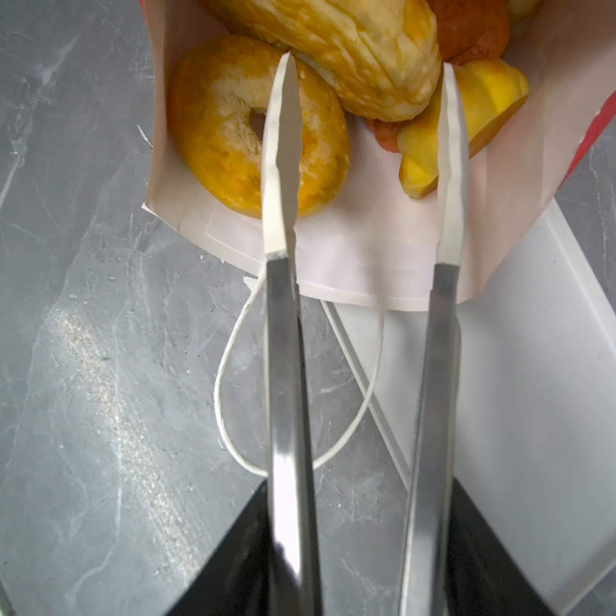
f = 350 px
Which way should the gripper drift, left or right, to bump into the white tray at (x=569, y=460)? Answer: right
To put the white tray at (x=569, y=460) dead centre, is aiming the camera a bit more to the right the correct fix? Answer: yes
